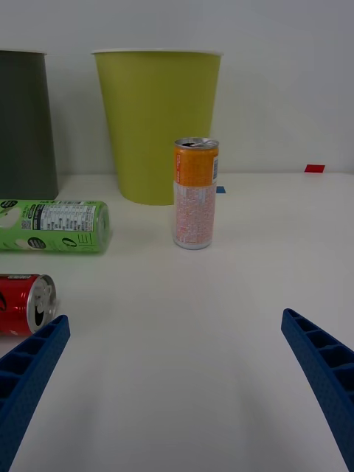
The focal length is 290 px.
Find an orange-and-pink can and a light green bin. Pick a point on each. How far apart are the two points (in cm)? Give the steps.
Orange-and-pink can: at (195, 166), depth ≈ 32.2 cm
Light green bin: at (144, 104), depth ≈ 41.3 cm
Gap across the image ≈ 13.0 cm
Depth gap = 41.3 − 32.2 = 9.1 cm
Straight-line distance = √(gap across the image² + depth gap²) = √(13.0² + 9.1²) = 15.9 cm
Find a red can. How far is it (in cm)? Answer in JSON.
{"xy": [22, 305], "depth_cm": 23.2}
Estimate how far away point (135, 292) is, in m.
0.311
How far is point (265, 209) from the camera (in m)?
0.498
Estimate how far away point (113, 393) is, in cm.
21.4
